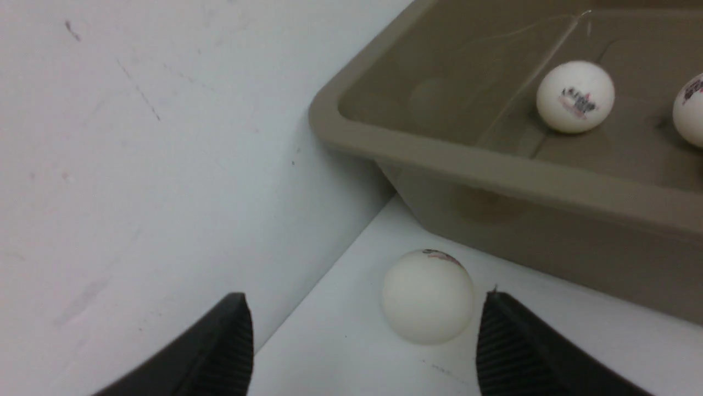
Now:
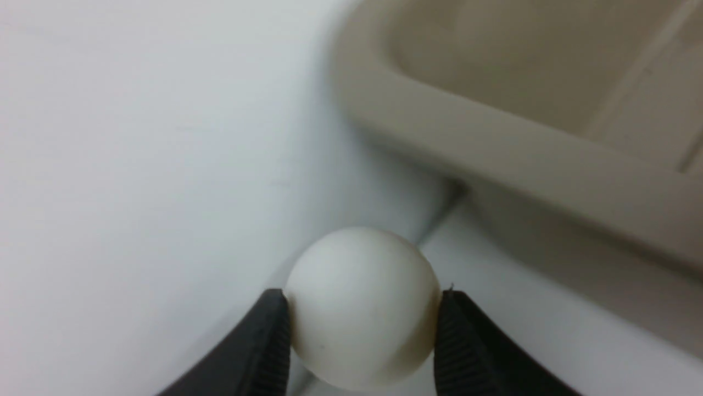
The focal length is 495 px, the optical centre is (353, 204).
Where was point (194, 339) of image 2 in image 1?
[248, 245]
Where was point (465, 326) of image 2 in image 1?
on the gripper
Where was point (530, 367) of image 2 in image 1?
on the gripper
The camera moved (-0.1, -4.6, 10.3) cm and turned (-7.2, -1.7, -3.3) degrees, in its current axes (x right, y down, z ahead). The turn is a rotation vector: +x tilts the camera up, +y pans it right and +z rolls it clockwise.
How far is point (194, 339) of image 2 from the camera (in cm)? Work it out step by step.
Same point in image 1: (248, 245)
Lens distortion: small
Without the rotation = (248, 245) rotated by (7.2, 1.7, 3.3) degrees = (263, 177)
Parallax in y = 177 - 339 = -162 px
Pixels from centre = 177 - 204 = -27 px
Depth = (focal length * move down - pixels from centre * move ahead) / parallax = (495 * (-4.6) - (-27) * 10.3) / (-162) = (-2277 - (-278.1)) / (-162) = -1998.9 / (-162) = 12.3 cm
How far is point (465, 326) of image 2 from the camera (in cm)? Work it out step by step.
Same point in image 1: it moves with the camera, so can't triangulate
Estimated depth ~ 9.8 cm
